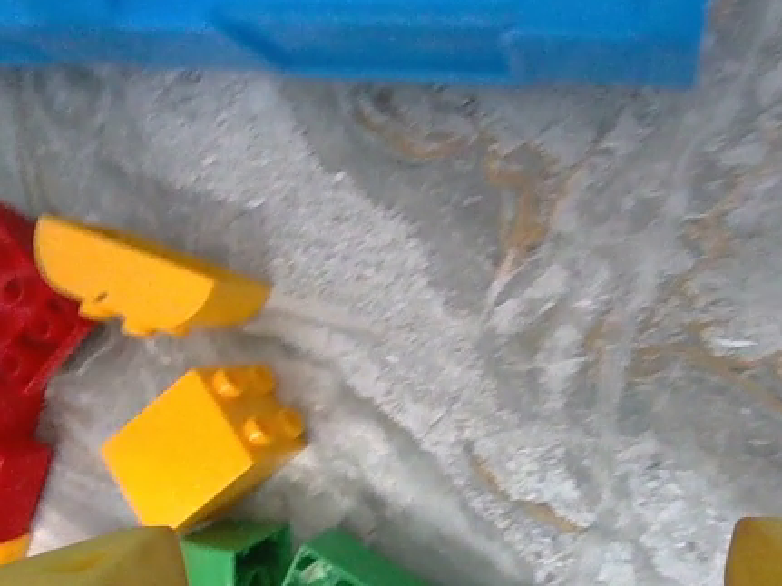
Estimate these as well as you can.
Q1. To carry something from the green brick at 234,559 over to the red lego at 29,325, which direction in the camera image does the arm travel, right or left?
A1. left

Q2. Say someone nudges the green brick at 234,559 straight toward the middle of the picture. Would it slide right or left?
A2. right

